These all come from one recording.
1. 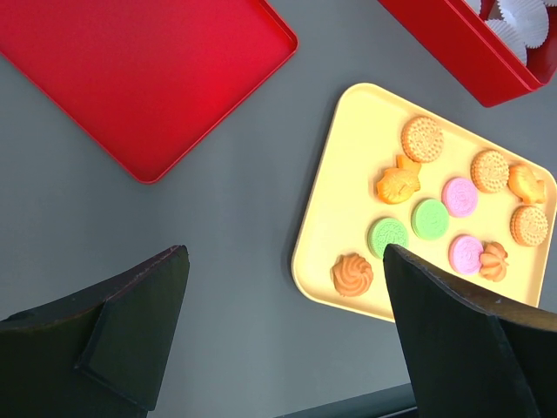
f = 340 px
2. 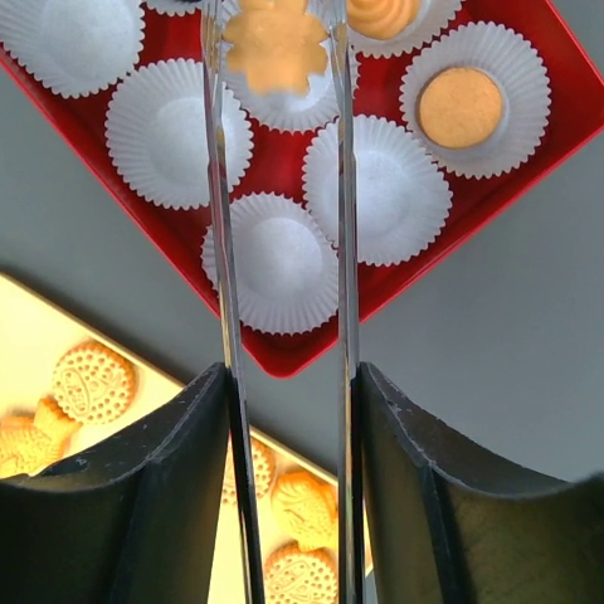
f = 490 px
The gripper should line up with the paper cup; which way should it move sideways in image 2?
Right

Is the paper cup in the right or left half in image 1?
Right

